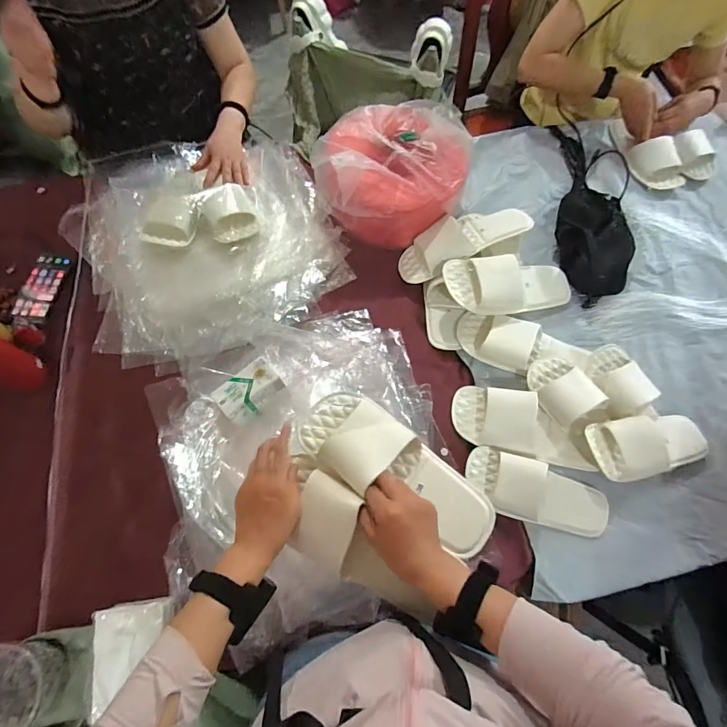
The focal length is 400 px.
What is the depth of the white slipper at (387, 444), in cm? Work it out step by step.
Edges: (305, 419), (495, 521)
Real size across the view ≈ 27.4 cm
Size in the image = √((495 − 305)² + (521 − 419)²) = 216 px
Depth = focal length × real size ÷ size in the image = 400 × 27.4 ÷ 216 = 50.7 cm
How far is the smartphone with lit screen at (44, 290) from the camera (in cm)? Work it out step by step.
Edges: (56, 256), (24, 322)
Real size across the view ≈ 14.4 cm
Size in the image = √((56 − 24)² + (322 − 256)²) = 73 px
Depth = focal length × real size ÷ size in the image = 400 × 14.4 ÷ 73 = 78.9 cm
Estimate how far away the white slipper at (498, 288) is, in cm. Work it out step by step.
Edges: (447, 290), (566, 279)
Real size across the view ≈ 22.8 cm
Size in the image = √((566 − 447)² + (290 − 279)²) = 120 px
Depth = focal length × real size ÷ size in the image = 400 × 22.8 ÷ 120 = 76.0 cm
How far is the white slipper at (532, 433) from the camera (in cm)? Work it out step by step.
Edges: (450, 410), (587, 445)
Real size across the view ≈ 24.7 cm
Size in the image = √((587 − 450)² + (445 − 410)²) = 141 px
Depth = focal length × real size ÷ size in the image = 400 × 24.7 ÷ 141 = 70.1 cm
